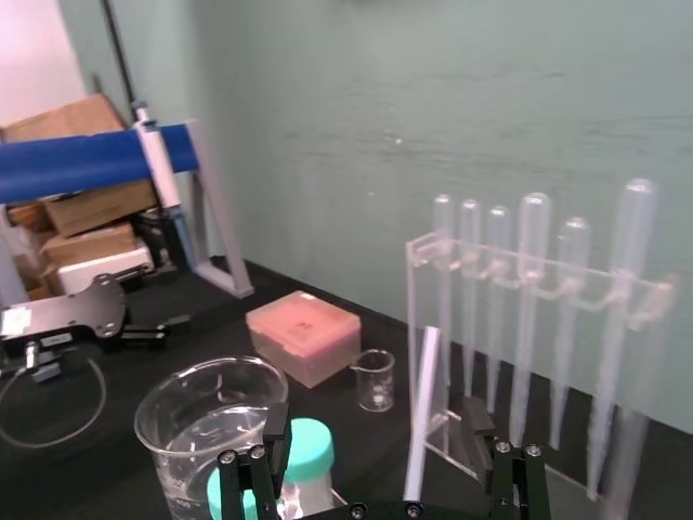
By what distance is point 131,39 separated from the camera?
1.558 m

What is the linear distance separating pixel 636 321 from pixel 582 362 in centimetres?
53.4

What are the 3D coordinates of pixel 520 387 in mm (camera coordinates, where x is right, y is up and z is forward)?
(113, -80, 283)

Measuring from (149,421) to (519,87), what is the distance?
62.4cm

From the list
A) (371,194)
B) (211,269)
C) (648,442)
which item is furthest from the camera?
(371,194)

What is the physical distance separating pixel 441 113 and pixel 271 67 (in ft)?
1.651

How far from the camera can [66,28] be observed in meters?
2.110

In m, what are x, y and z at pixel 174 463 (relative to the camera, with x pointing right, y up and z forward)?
(-0.099, -0.111, 0.238)

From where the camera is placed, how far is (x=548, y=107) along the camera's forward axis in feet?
1.959

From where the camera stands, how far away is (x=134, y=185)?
69.56 inches

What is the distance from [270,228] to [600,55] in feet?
3.086

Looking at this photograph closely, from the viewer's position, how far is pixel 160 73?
1.473m

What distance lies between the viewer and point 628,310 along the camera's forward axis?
22.0 cm

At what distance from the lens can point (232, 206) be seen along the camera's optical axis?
1410mm

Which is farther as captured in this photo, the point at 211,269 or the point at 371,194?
the point at 371,194

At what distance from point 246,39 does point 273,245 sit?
1.830 ft

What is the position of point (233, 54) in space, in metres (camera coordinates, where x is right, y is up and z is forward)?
(-0.309, 0.559, 1.115)

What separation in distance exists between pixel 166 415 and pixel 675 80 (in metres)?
0.625

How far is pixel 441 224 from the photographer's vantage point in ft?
0.985

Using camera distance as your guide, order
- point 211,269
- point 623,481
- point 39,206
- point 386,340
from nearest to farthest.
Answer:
point 623,481 < point 386,340 < point 211,269 < point 39,206

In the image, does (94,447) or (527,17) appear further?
(527,17)

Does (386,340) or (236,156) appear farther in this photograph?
(236,156)

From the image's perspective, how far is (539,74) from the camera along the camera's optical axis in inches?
23.26
